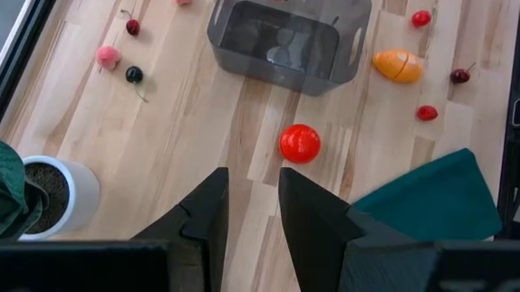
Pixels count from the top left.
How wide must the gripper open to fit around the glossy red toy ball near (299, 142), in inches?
2.1
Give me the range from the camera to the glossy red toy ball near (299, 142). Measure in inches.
15.4
